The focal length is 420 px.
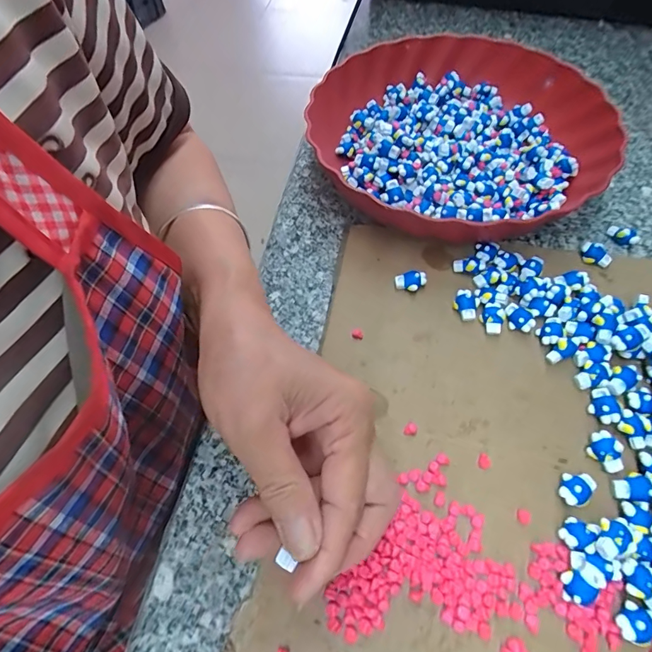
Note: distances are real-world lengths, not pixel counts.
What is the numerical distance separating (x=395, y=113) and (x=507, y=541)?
346mm

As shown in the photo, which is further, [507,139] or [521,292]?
[507,139]

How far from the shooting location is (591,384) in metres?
0.258

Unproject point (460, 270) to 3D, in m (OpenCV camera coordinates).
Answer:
(0.100, -0.041, 0.309)

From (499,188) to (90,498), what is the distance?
1.109ft

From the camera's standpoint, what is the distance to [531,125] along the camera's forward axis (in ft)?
1.251

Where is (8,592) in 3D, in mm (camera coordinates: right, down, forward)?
(-100, 84, 130)

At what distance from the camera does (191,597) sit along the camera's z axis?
0.216 m

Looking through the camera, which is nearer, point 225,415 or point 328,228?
point 225,415

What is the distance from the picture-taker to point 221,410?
0.171 meters

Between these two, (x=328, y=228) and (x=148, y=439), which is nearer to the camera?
(x=148, y=439)

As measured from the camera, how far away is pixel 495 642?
19.8 cm

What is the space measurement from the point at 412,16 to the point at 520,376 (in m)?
0.568

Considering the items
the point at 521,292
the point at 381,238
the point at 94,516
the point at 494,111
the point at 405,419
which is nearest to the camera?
the point at 94,516

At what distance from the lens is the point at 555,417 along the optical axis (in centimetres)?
25.5

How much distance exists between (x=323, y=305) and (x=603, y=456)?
0.195 meters

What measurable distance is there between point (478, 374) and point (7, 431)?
248 mm

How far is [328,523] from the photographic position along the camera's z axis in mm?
173

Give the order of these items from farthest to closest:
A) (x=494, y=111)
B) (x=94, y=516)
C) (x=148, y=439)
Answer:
(x=494, y=111) > (x=148, y=439) > (x=94, y=516)

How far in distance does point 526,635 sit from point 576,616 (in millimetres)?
26

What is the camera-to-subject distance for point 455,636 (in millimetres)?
201

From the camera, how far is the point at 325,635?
0.204m

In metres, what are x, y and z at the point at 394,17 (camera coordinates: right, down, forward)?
(0.096, -0.432, 0.582)
